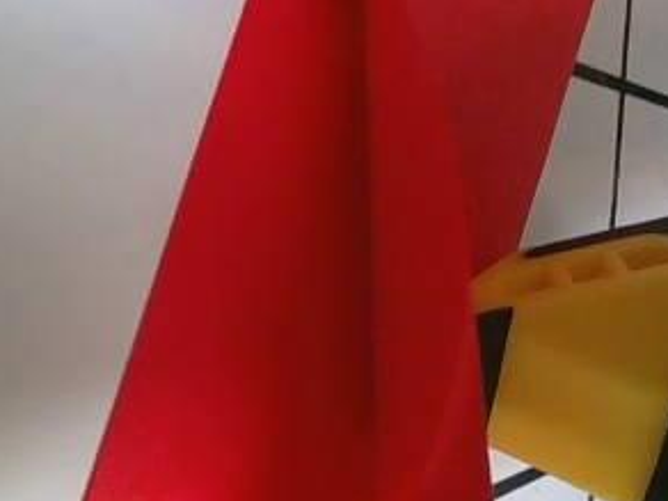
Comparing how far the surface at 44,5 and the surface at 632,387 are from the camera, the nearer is the surface at 44,5.
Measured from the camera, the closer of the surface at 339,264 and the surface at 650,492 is the surface at 339,264.
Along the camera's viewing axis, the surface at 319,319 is 0.148m out.
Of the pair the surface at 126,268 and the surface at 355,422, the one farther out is the surface at 355,422.
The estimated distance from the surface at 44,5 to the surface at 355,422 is 0.085m.
